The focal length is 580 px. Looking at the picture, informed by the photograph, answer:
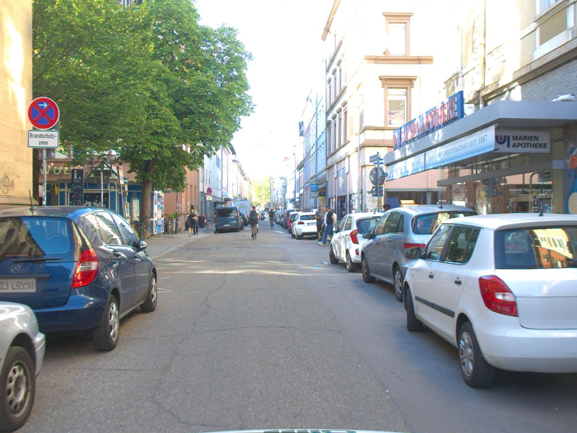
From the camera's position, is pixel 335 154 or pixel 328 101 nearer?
pixel 335 154

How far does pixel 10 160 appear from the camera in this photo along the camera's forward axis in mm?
14029

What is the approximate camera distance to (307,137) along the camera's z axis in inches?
3000

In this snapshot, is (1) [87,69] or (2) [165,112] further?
(2) [165,112]

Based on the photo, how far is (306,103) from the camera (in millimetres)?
70518

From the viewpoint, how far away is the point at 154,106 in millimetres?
25594

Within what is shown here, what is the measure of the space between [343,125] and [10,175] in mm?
30156

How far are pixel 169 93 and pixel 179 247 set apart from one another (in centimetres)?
708

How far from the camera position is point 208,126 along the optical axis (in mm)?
27045

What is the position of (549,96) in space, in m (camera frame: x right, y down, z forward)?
(5.36, -2.35, 12.04)

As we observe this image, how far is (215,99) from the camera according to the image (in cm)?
2781

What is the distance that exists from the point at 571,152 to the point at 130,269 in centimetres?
856

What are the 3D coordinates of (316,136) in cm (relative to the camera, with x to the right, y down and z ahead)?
(298, -798, 6141)

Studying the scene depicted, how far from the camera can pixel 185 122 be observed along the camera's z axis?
27170 mm

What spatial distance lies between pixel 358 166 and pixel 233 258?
15679mm

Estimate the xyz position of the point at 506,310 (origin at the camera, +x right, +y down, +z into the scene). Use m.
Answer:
(1.80, 0.74, 4.86)

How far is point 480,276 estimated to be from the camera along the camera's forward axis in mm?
5199

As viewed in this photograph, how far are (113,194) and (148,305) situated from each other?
2431cm

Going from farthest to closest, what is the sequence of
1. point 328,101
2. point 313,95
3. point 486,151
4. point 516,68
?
point 313,95
point 328,101
point 516,68
point 486,151

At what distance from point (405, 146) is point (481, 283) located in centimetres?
1249

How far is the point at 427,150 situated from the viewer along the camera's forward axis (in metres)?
15.3

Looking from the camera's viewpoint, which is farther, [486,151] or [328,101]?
[328,101]

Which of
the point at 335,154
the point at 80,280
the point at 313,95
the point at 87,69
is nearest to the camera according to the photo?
the point at 80,280
